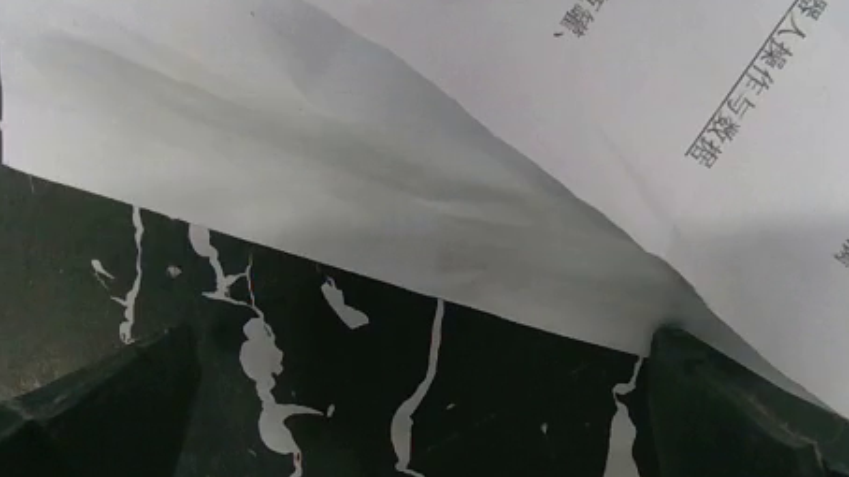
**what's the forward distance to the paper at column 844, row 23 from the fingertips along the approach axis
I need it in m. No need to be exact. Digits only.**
0.03

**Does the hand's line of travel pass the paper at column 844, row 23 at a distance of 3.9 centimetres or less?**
No

